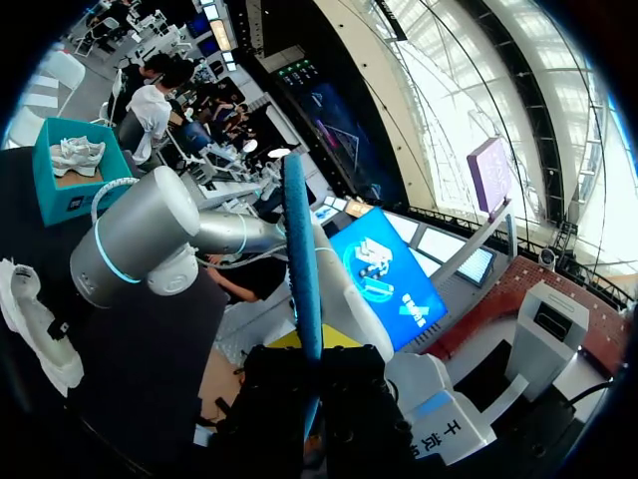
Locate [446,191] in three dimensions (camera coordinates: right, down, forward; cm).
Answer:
(342.0, -141.3, 471.8)

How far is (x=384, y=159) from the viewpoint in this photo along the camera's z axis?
19.131 feet

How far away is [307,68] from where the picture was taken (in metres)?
4.857

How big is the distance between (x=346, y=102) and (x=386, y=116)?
1494mm

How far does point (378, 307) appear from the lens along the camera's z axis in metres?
1.508

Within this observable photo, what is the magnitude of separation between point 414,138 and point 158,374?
6.191m

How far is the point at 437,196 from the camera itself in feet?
16.840

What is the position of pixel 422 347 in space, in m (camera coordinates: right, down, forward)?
(1.262, 1.241, 2.090)

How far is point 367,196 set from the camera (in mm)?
6722

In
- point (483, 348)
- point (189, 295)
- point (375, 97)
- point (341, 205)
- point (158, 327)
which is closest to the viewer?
point (158, 327)

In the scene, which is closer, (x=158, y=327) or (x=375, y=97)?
(x=158, y=327)

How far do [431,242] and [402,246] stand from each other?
2231mm

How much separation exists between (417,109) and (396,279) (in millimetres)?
4792

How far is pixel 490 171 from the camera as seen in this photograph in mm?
1455

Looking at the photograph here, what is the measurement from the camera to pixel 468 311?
1.963 meters

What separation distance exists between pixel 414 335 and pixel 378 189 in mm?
5797

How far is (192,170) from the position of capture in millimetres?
2060

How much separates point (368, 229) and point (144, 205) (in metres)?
1.559

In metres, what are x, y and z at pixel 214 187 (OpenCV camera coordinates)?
(-1.501, -0.840, 2.759)

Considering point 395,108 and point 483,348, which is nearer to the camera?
point 483,348

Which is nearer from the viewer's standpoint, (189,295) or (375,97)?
(189,295)

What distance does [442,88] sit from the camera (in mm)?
3072

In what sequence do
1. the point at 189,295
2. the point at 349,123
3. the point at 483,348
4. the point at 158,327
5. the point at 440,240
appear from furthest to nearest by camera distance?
the point at 349,123, the point at 440,240, the point at 483,348, the point at 189,295, the point at 158,327
